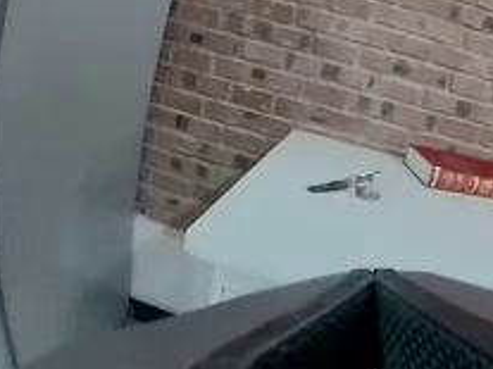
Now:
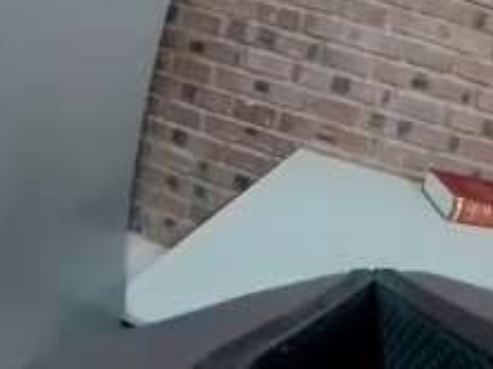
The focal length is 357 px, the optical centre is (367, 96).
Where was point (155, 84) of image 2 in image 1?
[159, 74]
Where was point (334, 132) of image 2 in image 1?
[325, 113]
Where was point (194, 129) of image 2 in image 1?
[195, 114]
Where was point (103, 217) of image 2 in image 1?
[111, 200]
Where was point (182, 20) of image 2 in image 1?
[182, 13]
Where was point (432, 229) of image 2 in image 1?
[416, 200]
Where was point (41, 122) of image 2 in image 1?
[67, 111]
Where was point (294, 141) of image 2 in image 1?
[288, 123]
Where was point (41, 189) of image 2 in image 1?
[66, 172]
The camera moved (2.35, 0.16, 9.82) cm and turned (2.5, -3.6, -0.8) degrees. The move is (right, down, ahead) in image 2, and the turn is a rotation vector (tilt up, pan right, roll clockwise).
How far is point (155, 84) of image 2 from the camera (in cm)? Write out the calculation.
In image 1: (159, 74)
Lens distortion: too large to triangulate
Depth by eye ≈ 81.8 cm
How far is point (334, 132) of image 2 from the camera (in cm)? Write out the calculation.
In image 1: (325, 113)
Lens distortion: small
With the camera's turn undone = (325, 113) rotated by (-2.5, 3.6, 0.8) degrees = (347, 128)
Shift in x = 347 - 334 = 13 px
Pixels from centre = 347 - 367 = -20 px
Depth = (focal length × move right - pixels from centre × move ahead) / shift = (357 × 2.35 - (-20) × 9.82) / 13 = (838.95 - (-196.4)) / 13 = 1035.35 / 13 = 79.6 cm
